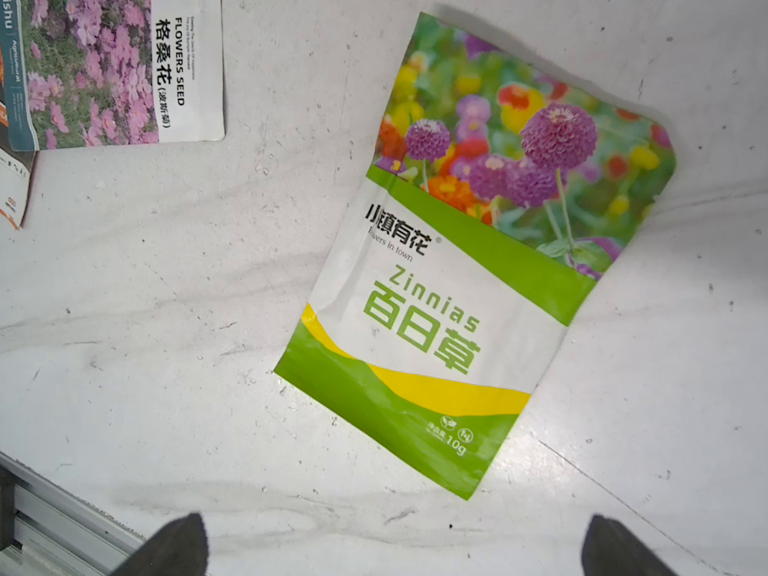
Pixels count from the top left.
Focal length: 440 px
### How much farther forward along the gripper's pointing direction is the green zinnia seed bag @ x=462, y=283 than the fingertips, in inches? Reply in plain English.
The remaining forward travel before the fingers are even with the green zinnia seed bag @ x=462, y=283 is 4.6 inches.

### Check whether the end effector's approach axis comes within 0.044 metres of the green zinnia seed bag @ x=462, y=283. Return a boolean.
True

